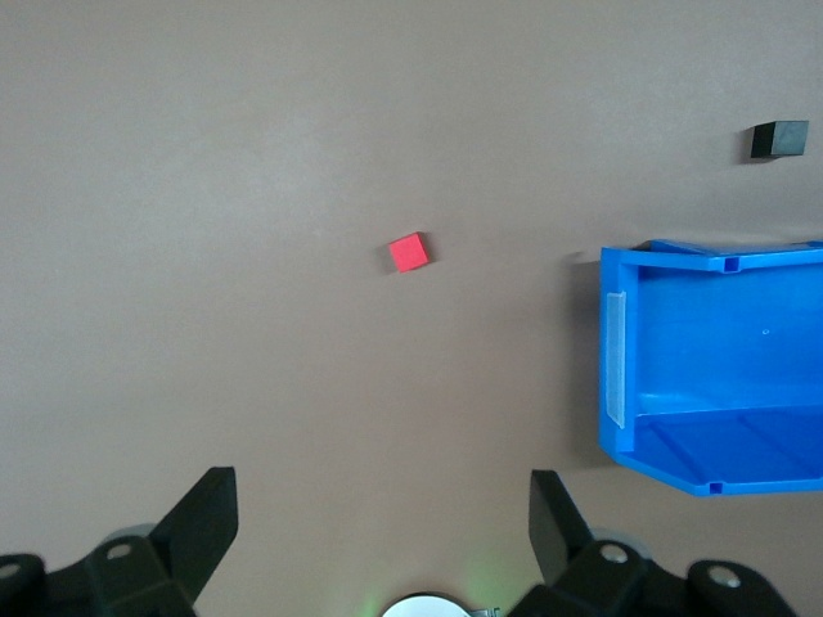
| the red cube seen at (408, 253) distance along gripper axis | 0.411 meters |
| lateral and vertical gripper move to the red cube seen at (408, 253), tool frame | right 0.002 meters, up 0.094 meters |
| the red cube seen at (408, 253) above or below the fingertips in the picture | above |
